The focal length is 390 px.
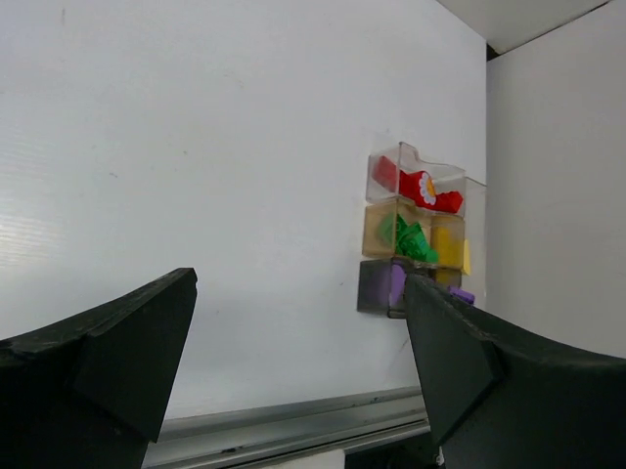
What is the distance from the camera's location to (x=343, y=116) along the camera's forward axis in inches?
21.85

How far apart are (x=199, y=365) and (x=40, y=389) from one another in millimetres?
366

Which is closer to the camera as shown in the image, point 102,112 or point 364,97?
point 102,112

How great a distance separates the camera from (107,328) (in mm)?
88

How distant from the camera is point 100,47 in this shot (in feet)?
1.217

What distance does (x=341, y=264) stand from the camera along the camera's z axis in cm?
53.4

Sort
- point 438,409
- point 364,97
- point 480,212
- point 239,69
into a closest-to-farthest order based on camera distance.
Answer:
point 438,409
point 239,69
point 364,97
point 480,212

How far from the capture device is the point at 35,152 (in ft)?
1.098

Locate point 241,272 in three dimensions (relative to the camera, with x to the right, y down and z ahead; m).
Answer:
(-0.083, 0.039, 0.444)

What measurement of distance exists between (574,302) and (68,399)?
76.9cm

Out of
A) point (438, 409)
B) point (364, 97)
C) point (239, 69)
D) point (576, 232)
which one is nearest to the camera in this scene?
point (438, 409)

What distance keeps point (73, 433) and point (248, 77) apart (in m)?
0.458

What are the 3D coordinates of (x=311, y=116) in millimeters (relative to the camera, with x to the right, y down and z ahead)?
(-2, -164, 520)

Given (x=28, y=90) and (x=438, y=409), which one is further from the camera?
(x=28, y=90)

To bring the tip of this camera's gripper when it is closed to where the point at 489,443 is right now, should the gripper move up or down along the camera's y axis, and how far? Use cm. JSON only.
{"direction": "down", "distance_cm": 2.6}

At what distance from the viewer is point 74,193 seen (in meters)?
0.351

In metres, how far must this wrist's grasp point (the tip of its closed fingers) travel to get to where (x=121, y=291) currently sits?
0.285

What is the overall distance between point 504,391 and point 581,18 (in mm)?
896

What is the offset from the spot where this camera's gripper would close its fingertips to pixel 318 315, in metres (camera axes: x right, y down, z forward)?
(0.013, 0.084, 0.355)

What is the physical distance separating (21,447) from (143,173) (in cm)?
35.8

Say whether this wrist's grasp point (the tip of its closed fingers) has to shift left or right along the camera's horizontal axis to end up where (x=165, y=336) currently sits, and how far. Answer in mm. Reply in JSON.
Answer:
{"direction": "left", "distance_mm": 41}

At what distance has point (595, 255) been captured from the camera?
639mm

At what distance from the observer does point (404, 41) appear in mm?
648

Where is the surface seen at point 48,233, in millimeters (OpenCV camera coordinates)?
(-234, -4, 337)

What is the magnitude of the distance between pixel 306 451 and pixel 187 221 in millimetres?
325

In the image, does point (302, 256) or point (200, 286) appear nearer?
point (200, 286)

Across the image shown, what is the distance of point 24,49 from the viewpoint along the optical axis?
13.21 inches
